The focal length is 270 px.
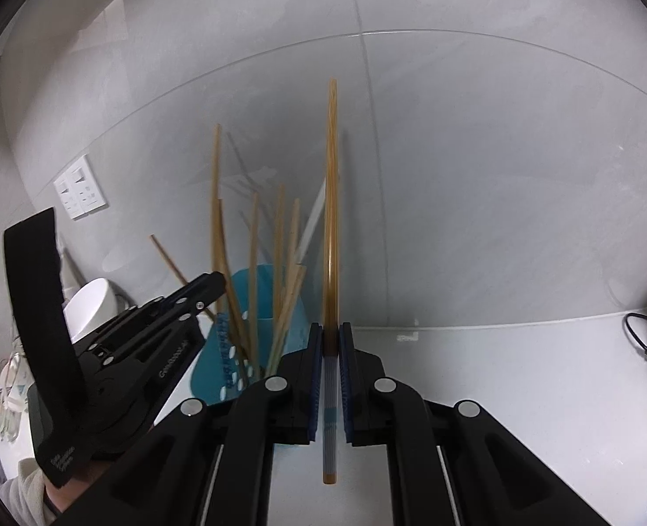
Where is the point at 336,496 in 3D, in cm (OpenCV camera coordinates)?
(1.0, 23.6, 19.8)

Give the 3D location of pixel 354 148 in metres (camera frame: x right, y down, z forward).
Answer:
(0.024, -0.093, 0.205)

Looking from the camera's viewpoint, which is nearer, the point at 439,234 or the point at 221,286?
the point at 221,286

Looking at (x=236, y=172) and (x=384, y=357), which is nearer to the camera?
(x=236, y=172)

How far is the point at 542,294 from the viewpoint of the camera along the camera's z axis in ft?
0.84

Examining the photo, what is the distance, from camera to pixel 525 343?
0.906 ft

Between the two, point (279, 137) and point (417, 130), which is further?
point (279, 137)

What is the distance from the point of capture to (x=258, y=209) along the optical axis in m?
0.26

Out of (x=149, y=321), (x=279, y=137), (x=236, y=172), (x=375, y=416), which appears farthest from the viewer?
(x=236, y=172)

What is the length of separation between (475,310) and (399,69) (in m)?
0.28

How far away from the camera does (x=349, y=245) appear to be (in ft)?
0.89

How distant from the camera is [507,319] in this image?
29.7 cm

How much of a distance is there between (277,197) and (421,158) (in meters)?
0.14

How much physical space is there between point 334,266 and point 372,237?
136 millimetres

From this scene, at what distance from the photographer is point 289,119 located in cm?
19.8

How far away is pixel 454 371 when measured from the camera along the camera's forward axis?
0.28 metres

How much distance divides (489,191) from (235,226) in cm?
25.7

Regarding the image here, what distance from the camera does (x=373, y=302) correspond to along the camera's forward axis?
0.32 m

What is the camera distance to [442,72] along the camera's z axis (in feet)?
0.48

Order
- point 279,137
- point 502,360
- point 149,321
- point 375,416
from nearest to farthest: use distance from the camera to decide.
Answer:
point 375,416 → point 149,321 → point 279,137 → point 502,360

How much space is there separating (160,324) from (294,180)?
0.17m

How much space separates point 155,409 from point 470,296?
316 millimetres

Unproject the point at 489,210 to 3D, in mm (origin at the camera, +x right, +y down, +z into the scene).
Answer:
(151, -49, 210)
